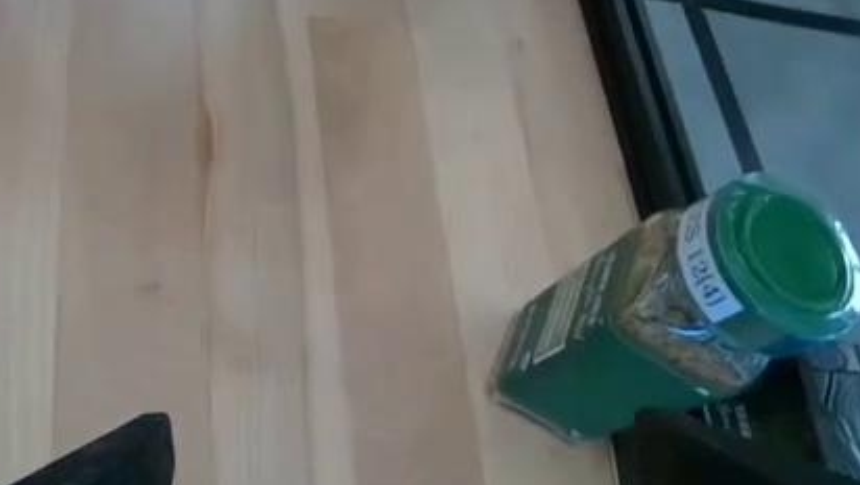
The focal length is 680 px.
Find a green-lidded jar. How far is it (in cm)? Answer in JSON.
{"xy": [721, 287], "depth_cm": 16.0}
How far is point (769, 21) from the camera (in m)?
1.874
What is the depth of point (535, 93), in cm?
31.2
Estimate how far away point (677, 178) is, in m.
0.297
